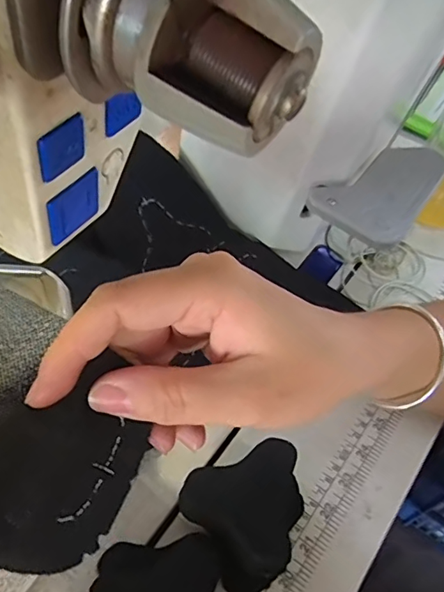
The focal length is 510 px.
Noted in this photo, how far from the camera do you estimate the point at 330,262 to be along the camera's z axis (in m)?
0.464

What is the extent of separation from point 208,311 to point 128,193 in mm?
247

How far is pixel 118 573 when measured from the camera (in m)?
0.277

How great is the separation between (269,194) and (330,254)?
3.74 inches

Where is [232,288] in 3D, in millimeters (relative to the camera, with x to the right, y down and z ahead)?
(3, -2, 173)

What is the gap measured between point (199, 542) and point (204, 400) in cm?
16.4

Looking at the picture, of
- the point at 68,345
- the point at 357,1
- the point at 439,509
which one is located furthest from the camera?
the point at 439,509

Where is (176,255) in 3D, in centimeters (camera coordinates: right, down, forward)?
(-3.7, -3.1, 40.5)

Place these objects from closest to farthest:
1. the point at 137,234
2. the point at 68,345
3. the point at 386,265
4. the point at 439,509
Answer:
the point at 68,345 < the point at 137,234 < the point at 386,265 < the point at 439,509

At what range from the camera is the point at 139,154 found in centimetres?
40.0

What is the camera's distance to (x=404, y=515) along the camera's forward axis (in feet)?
2.562

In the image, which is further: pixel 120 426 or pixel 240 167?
pixel 240 167

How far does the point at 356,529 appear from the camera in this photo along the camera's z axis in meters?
0.330

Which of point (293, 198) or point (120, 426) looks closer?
point (120, 426)

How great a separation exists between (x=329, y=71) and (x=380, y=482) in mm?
263

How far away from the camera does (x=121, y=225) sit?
39.0 cm

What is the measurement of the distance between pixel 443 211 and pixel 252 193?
201 millimetres

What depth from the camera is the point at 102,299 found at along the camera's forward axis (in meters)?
0.165

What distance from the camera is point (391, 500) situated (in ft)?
1.120

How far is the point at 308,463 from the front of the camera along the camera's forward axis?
350 mm

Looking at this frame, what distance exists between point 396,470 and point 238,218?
230mm

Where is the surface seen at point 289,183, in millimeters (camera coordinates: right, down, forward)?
(49, -82, 384)

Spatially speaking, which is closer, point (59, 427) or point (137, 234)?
point (59, 427)
